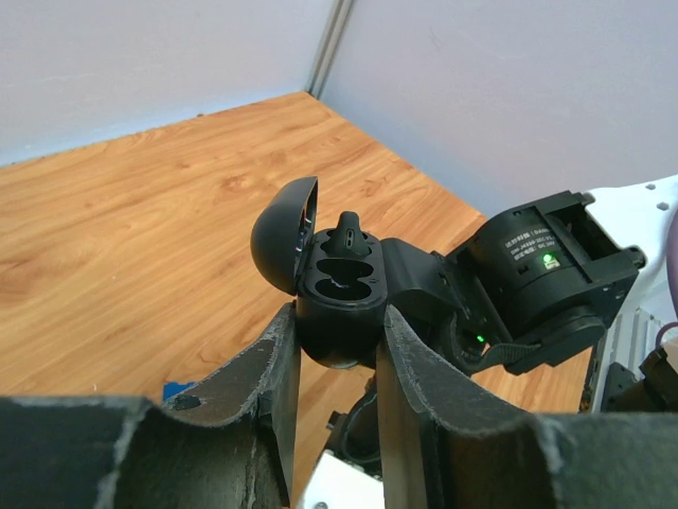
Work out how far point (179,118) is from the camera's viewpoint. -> Roughly 73.2 cm from the viewpoint.
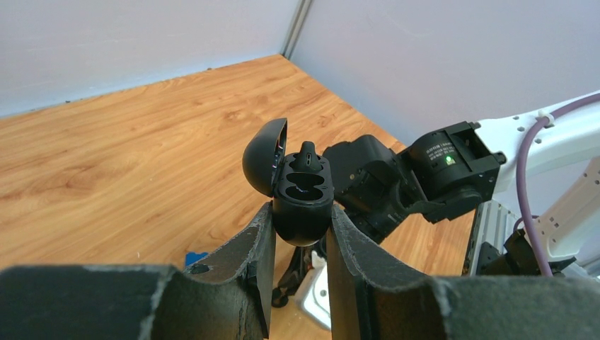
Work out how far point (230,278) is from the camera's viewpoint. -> Roughly 6.4 cm from the viewpoint.
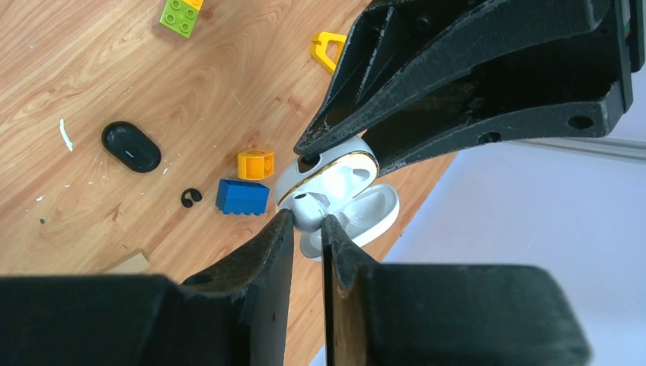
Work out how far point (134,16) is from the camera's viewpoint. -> Roughly 35.1 cm from the viewpoint.
